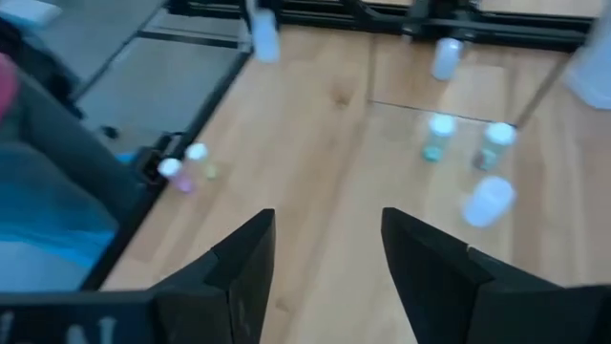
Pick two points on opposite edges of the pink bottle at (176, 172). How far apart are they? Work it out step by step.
Physical span ≈ 6.6 cm
Edges: (162, 160), (194, 188)
Apparent span = √((194 - 162)² + (188 - 160)²) = 43 px
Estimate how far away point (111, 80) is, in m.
2.10
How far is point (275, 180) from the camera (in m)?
0.47
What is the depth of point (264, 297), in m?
0.09
